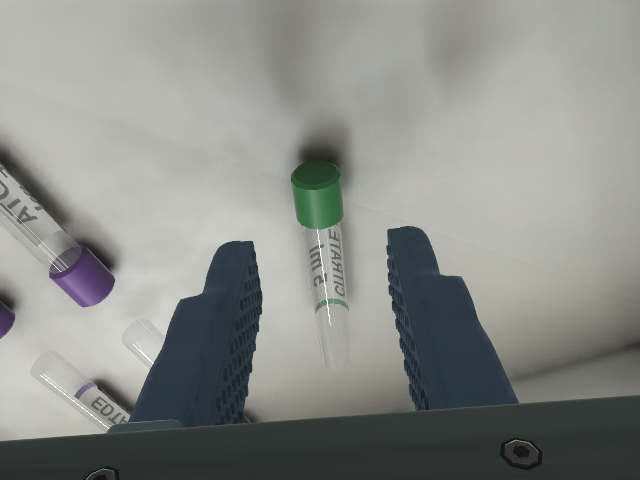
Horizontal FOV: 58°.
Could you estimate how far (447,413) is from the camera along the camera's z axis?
0.244 feet

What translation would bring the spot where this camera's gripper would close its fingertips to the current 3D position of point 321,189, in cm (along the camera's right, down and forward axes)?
(0.0, -2.3, 1.2)

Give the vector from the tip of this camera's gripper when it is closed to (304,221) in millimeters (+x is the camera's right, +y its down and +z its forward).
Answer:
(-6, -13, 22)

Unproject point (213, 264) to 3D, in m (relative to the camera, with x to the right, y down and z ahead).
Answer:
(-0.027, 0.006, 0.148)

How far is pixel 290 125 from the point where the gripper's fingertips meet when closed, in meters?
0.046

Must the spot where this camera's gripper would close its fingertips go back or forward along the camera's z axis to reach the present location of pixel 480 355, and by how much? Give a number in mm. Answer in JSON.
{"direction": "back", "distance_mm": 60}

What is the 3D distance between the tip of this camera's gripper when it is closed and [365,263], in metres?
0.057

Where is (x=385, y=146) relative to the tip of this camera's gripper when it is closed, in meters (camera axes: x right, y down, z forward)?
(0.020, -0.037, 0.021)

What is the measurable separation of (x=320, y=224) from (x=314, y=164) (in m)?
0.019

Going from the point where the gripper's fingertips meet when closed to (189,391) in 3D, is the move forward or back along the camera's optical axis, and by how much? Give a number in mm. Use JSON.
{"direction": "back", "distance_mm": 61}

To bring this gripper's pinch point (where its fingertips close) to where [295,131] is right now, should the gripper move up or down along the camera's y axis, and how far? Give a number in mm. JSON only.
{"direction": "up", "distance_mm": 41}

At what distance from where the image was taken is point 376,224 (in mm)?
206

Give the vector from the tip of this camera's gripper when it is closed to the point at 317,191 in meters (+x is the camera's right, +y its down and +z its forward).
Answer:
(-0.002, -0.022, 0.012)

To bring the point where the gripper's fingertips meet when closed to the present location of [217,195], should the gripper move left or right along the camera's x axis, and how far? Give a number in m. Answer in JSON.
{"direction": "left", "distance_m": 0.036}

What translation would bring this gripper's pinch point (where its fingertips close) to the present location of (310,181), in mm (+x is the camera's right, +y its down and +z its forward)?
(-4, -25, 14)

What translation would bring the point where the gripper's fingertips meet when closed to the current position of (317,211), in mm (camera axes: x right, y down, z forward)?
(-2, -16, 17)

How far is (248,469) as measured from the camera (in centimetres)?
6.9

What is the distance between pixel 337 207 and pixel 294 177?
0.017 meters

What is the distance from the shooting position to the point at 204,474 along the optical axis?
0.069 m

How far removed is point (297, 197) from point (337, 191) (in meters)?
0.013
